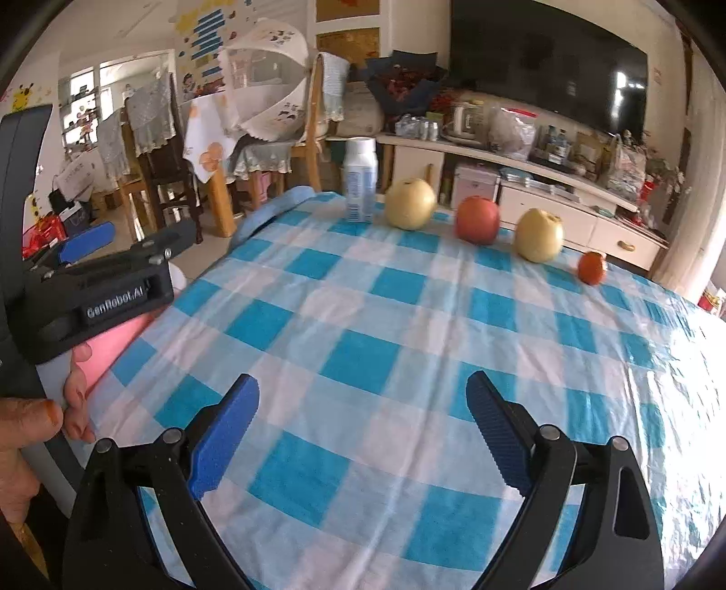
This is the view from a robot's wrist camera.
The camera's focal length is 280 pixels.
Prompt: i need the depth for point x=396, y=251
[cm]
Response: 37.5

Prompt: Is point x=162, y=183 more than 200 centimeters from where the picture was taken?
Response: no

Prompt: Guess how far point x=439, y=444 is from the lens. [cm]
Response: 17.8

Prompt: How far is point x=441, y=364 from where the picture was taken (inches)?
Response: 9.2

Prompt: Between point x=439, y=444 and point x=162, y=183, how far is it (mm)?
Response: 1689

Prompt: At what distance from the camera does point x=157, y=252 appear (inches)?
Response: 3.9

